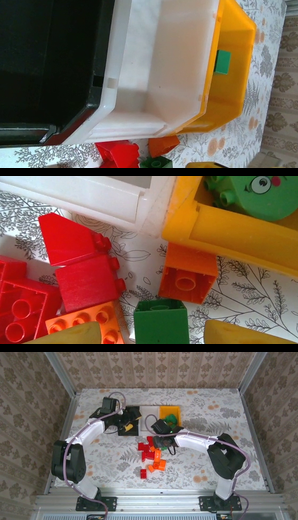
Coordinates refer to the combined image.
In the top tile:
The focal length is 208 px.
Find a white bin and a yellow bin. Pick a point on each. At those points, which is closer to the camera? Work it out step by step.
White bin: pixel (159, 53), depth ≈ 26.1 cm
Yellow bin: pixel (234, 107), depth ≈ 32.1 cm
Comparison: 26.1 < 32.1
Answer: white bin
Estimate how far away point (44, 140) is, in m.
0.151
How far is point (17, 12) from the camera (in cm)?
15.5
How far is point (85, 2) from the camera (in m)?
0.142
